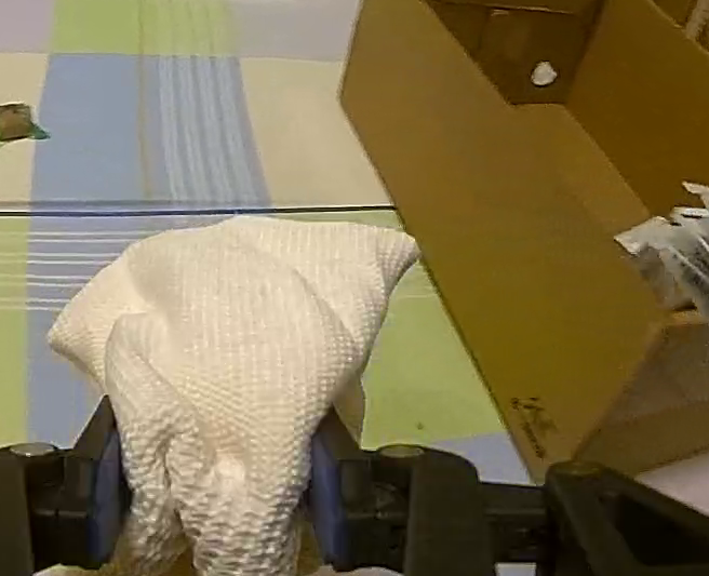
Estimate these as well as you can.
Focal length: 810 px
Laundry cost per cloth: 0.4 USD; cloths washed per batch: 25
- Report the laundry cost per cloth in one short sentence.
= The laundry cost is 0.4 USD per cloth.
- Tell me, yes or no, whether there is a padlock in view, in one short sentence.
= No, there is no padlock in view.
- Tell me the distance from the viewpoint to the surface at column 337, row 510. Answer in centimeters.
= 10.7
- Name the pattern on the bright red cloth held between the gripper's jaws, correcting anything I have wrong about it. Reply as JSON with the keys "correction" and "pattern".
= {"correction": "The cloth in the gripper is white, not bright red.", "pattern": "plain, with a bumpy woven texture"}
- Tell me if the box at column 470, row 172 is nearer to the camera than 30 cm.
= no
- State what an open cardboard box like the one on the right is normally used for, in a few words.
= Storing or carrying things
